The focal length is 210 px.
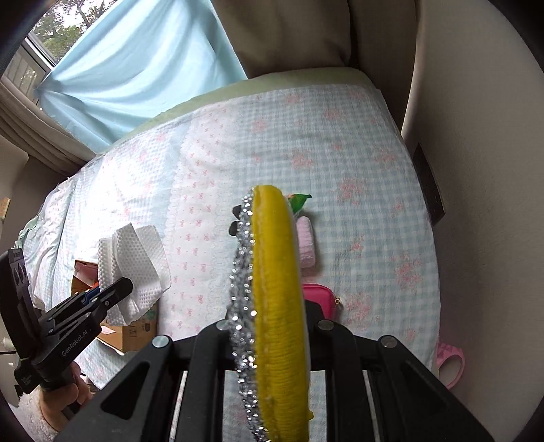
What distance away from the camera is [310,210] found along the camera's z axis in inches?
13.93

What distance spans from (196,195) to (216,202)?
6.1cm

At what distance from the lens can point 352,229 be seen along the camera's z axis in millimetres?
323

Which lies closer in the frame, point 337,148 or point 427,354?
point 427,354

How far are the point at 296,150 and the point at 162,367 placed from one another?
0.416 metres

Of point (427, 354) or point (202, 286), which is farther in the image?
point (202, 286)

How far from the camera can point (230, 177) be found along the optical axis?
431 mm

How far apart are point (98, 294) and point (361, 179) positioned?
16.40 inches

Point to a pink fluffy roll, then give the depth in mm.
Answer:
[305,243], 301 mm

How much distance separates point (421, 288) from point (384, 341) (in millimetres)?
269

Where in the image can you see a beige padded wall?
(476, 136)

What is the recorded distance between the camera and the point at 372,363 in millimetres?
61

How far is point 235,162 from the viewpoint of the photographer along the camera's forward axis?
1.433 ft

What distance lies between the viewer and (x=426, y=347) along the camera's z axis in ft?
0.721

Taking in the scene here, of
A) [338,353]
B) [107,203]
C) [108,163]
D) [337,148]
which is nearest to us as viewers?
[338,353]

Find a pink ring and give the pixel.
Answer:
(451, 366)

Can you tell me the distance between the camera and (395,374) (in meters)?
0.047

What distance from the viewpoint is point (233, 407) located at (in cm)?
27.4

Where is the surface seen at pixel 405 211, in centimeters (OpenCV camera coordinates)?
(22.1, -3.5, 29.8)

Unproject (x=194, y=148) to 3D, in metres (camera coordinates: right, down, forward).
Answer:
(-0.209, -0.224, 0.497)
